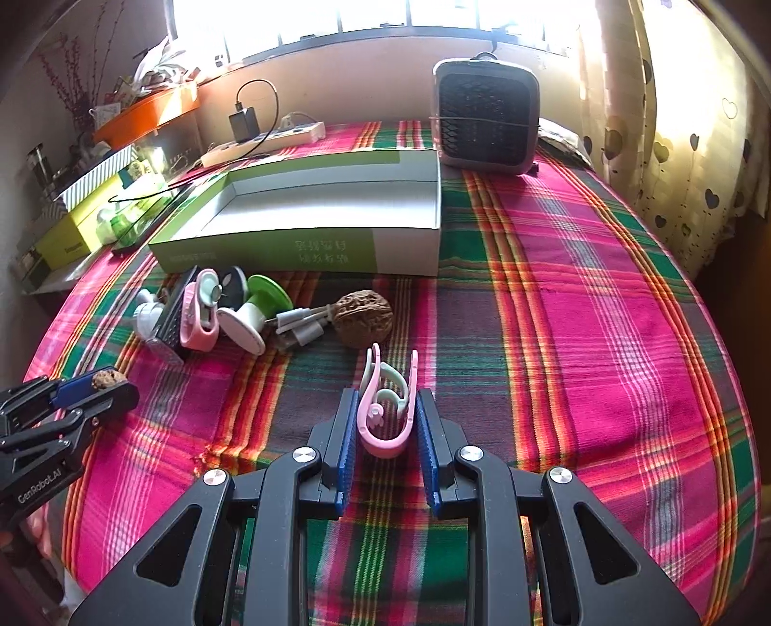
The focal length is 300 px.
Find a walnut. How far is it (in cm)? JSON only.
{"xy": [362, 316], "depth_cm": 13.9}
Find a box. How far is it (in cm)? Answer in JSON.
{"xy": [362, 209], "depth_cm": 24.4}
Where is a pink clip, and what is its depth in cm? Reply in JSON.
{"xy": [370, 411], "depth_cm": 10.7}
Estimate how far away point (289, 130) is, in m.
0.44
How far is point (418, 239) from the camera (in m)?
0.16
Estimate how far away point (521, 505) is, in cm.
6.0
